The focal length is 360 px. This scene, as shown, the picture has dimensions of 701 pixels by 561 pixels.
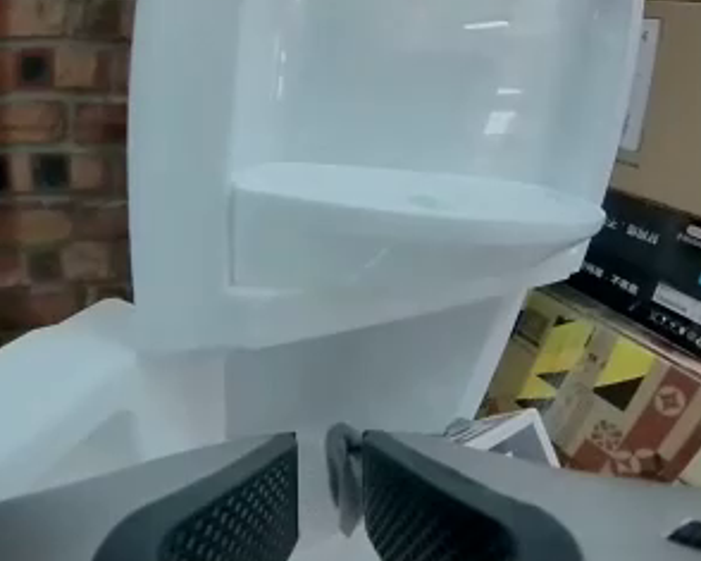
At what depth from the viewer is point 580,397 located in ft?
1.326

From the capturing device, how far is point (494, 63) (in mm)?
165

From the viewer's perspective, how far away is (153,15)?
6.7 cm

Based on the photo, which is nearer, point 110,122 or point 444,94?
point 444,94

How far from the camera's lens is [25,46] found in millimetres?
256

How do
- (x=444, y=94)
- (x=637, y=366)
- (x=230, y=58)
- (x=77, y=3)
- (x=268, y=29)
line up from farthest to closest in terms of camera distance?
(x=637, y=366)
(x=77, y=3)
(x=444, y=94)
(x=268, y=29)
(x=230, y=58)

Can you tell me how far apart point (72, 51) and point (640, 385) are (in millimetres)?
754

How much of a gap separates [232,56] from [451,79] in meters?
0.117

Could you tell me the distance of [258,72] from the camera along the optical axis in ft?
0.350

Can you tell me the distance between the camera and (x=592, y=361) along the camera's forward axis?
0.396 metres

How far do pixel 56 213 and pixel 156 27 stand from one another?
432mm

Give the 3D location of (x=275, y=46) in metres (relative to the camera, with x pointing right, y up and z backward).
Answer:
(-0.026, 0.081, -0.108)

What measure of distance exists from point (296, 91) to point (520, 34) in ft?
0.464

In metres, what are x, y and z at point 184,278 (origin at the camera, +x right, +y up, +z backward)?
(-0.051, 0.000, -0.104)

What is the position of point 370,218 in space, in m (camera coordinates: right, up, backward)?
(0.006, 0.019, -0.108)

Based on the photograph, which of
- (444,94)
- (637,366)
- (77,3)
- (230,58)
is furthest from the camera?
(637,366)

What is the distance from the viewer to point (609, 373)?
38.1 cm

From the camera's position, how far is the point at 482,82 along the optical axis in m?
0.167

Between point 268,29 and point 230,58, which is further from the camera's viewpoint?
point 268,29

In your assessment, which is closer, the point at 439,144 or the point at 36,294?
the point at 439,144

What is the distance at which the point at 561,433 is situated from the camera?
41.9cm

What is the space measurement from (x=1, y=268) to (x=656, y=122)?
0.775m

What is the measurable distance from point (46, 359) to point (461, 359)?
0.281 m
